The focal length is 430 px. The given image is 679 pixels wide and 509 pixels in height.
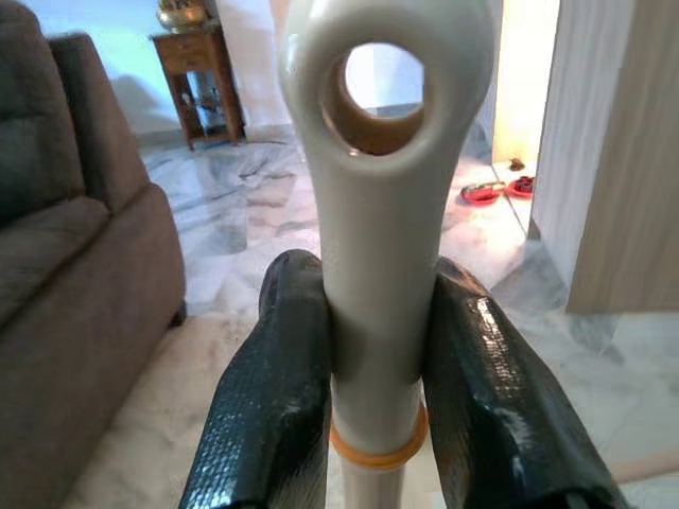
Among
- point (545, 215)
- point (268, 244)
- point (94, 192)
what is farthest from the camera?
point (268, 244)

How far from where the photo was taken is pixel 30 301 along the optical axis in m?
0.778

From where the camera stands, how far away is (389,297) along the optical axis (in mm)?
73

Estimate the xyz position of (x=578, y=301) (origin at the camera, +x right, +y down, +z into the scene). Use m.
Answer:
(0.584, 0.123, 1.077)

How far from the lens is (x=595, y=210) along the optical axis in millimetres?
939

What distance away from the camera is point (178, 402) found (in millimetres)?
1022

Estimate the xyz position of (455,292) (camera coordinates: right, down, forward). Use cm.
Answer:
(2.0, 0.7, 7.7)

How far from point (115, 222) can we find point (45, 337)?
10.65 inches

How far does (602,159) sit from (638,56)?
7.60 inches

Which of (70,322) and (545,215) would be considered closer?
(70,322)

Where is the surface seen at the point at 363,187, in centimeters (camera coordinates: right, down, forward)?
(0.3, -0.9, 6.2)

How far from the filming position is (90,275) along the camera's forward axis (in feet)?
2.809

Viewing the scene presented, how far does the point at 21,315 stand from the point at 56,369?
0.388 feet

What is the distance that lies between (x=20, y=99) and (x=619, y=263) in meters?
1.289

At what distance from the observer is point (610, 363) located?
95.7 cm

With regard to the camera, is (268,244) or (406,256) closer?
(406,256)

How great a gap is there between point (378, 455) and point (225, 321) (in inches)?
47.74

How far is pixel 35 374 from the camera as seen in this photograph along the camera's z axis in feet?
2.564

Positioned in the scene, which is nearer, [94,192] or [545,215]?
[94,192]

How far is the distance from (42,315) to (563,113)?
4.012ft

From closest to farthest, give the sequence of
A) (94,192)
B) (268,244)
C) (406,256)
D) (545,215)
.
1. (406,256)
2. (94,192)
3. (545,215)
4. (268,244)

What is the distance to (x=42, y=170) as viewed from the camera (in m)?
0.829

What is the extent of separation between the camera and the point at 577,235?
1007 millimetres
